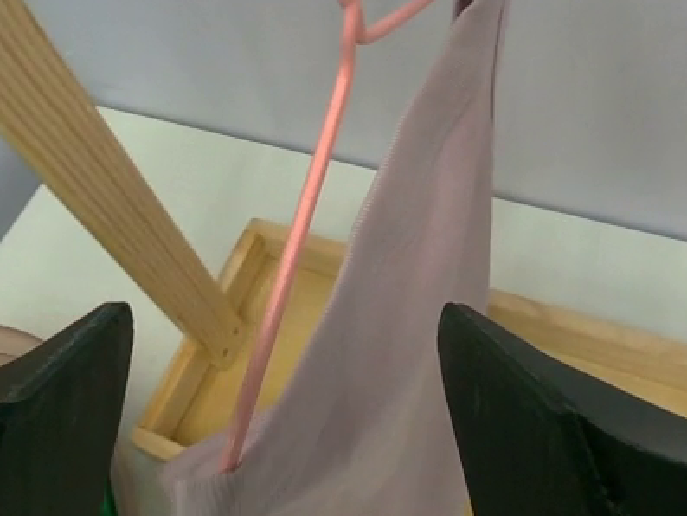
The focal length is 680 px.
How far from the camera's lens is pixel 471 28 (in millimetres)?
259

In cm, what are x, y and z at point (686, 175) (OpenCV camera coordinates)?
(28.3, -6.9, 57.9)

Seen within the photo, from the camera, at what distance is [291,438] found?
0.181 metres

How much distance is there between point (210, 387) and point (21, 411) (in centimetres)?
54.8

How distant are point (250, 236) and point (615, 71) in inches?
13.46

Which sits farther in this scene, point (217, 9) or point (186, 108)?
point (186, 108)

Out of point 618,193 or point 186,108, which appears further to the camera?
point 186,108

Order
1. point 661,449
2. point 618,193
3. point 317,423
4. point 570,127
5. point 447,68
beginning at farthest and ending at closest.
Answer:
1. point 618,193
2. point 570,127
3. point 447,68
4. point 317,423
5. point 661,449

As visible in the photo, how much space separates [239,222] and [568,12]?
0.385 m

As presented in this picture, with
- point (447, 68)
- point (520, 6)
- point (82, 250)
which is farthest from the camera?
point (82, 250)

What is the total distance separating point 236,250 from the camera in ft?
2.100

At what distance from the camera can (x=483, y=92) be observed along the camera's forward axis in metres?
0.269

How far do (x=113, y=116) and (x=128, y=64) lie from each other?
0.105 meters

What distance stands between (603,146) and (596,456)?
0.551m

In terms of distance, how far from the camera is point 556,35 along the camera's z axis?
19.69 inches

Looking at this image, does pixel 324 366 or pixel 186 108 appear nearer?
pixel 324 366

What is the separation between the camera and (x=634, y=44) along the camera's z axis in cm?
48.3

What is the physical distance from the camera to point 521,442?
10.3 cm

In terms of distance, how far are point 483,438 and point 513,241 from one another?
56.9 centimetres

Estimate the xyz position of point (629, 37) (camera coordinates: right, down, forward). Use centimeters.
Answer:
(19.8, -15.4, 47.9)

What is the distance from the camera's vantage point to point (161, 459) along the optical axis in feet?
1.805

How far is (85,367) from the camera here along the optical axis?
11.6 cm

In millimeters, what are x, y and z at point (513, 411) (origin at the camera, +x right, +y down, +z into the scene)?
(26, 23, 106)
